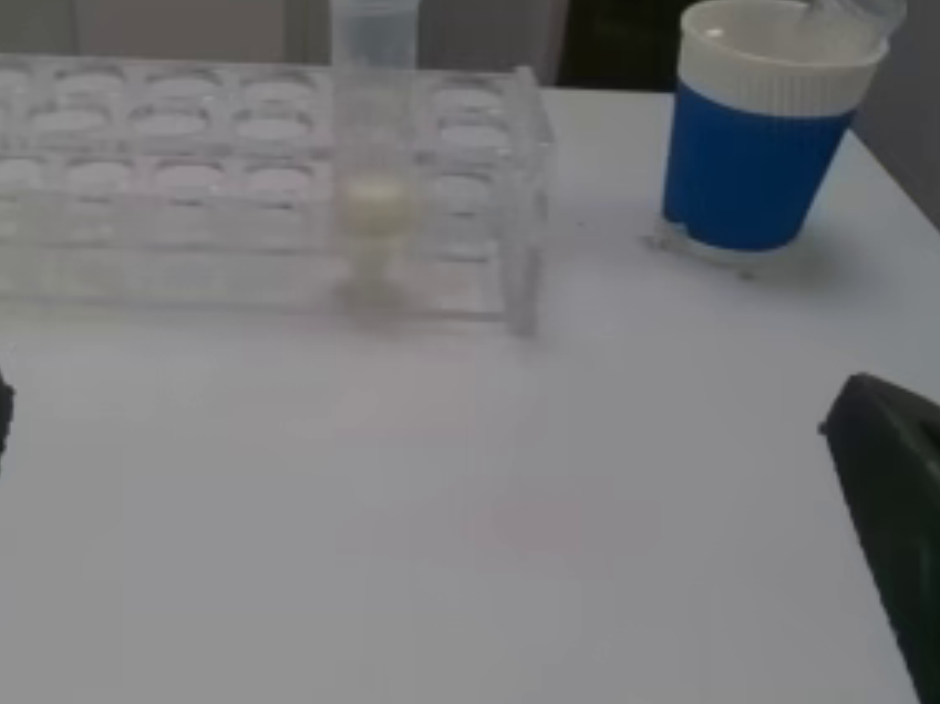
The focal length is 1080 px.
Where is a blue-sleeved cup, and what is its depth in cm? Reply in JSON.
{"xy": [775, 71], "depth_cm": 39.6}
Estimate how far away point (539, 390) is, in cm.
38.6
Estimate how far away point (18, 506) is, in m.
0.333
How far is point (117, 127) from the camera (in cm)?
40.1
